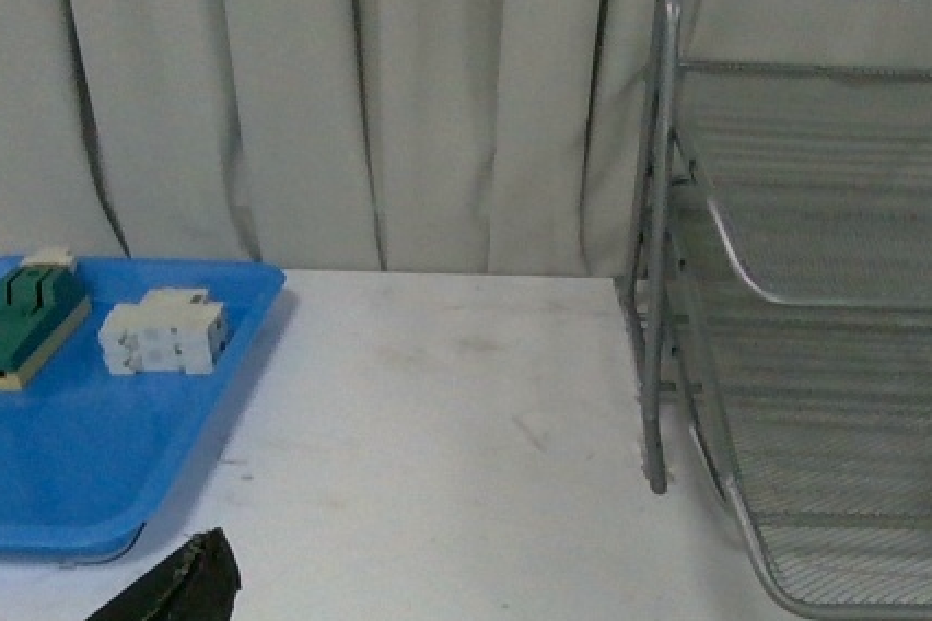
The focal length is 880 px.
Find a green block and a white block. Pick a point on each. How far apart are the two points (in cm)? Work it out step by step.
Green block: at (18, 320), depth ≈ 62.1 cm
White block: at (162, 335), depth ≈ 59.7 cm
Difference in the image plane ≈ 11.4 cm
Depth difference = 62.1 − 59.7 = 2.4 cm
Total distance = √(difference in the image plane² + depth difference²) = √(11.4² + 2.4²) = 11.6 cm
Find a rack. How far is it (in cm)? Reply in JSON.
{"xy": [666, 215], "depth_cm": 51.2}
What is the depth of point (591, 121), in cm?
66.7
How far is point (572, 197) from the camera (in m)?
0.70
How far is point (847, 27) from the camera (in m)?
0.62
